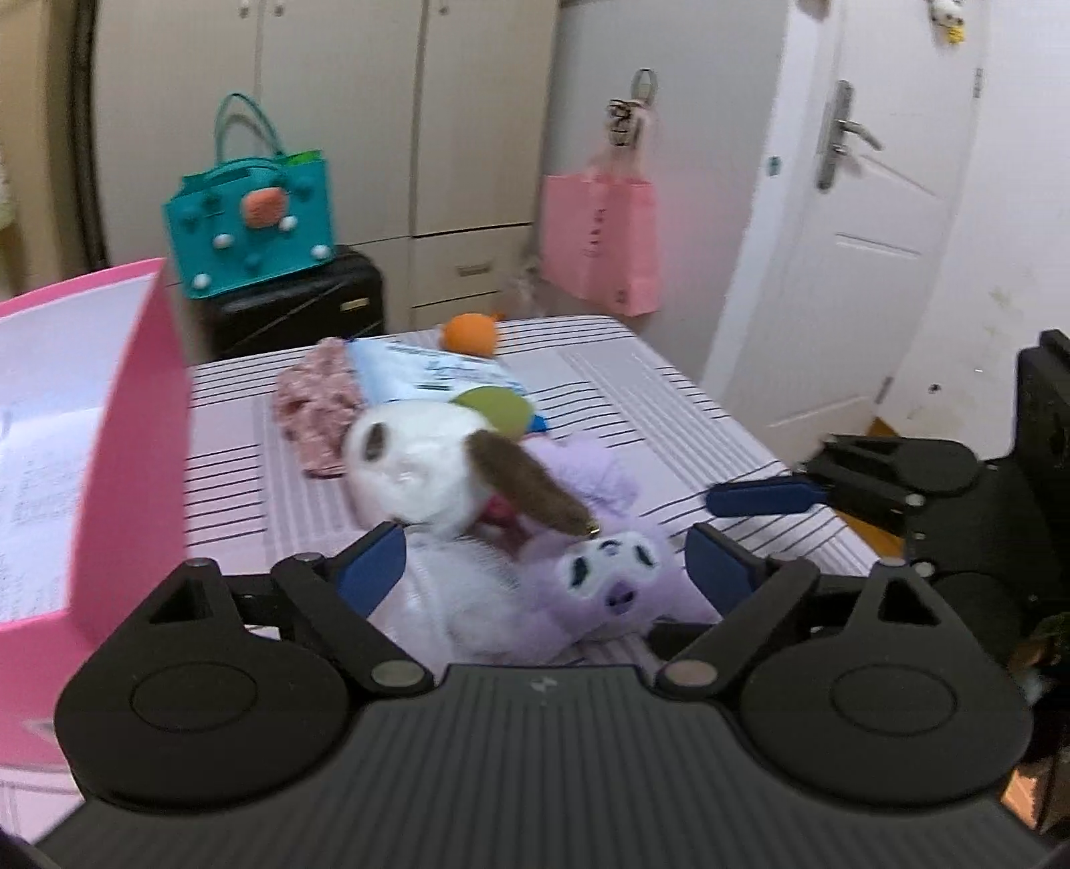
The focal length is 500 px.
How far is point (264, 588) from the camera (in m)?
0.084
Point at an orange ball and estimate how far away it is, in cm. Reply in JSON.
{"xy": [471, 333], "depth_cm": 38.7}
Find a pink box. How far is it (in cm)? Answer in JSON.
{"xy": [126, 435], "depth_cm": 15.6}
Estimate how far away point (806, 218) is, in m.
0.791
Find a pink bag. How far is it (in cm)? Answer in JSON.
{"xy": [598, 241], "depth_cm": 98.2}
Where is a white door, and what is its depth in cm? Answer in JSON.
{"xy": [863, 221], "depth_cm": 86.4}
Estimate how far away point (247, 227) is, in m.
0.703
